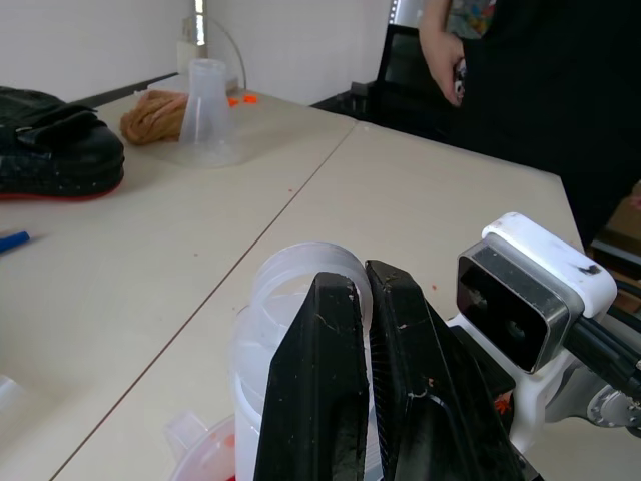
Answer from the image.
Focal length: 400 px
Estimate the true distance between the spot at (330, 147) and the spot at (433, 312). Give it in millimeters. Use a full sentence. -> The distance separating the spot at (330, 147) and the spot at (433, 312) is roughly 608 mm.
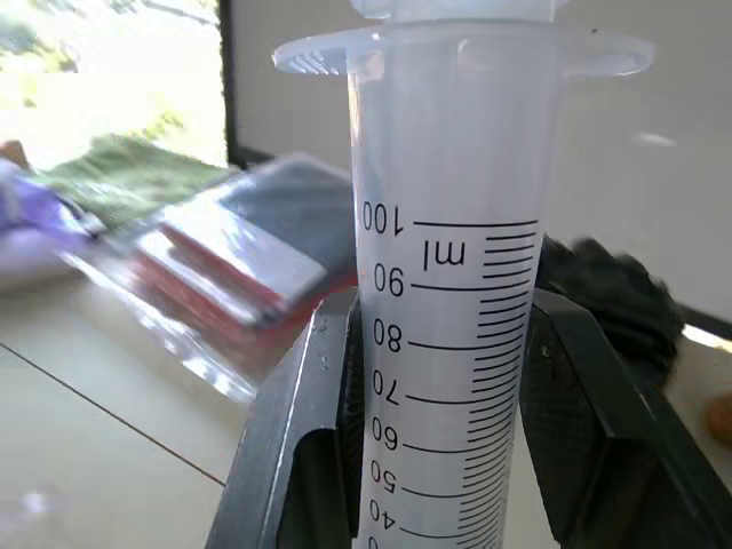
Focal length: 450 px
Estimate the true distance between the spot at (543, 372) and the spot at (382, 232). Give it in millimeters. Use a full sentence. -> The distance separating the spot at (543, 372) and the spot at (382, 232) is roughly 36 mm.
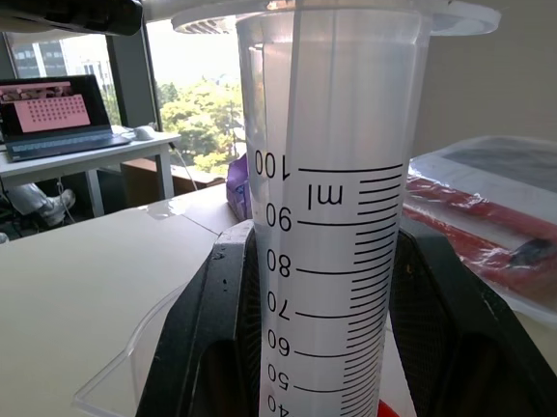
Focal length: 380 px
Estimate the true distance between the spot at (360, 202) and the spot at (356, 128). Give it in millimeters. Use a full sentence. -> The distance separating the spot at (360, 202) and the spot at (356, 128) is roughly 13 mm.
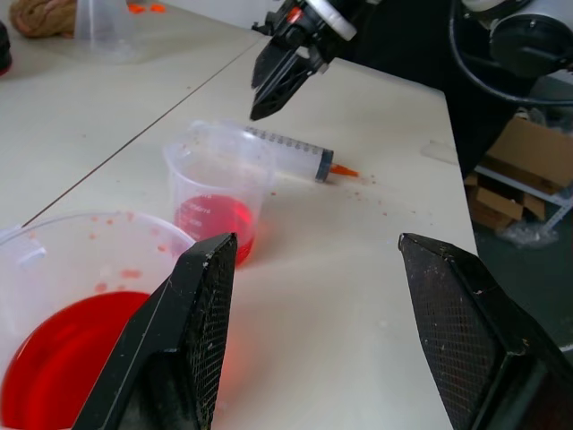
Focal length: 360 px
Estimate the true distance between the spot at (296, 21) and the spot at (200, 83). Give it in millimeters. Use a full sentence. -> The distance separating the spot at (296, 21) and the spot at (200, 83) is roughly 271 mm.
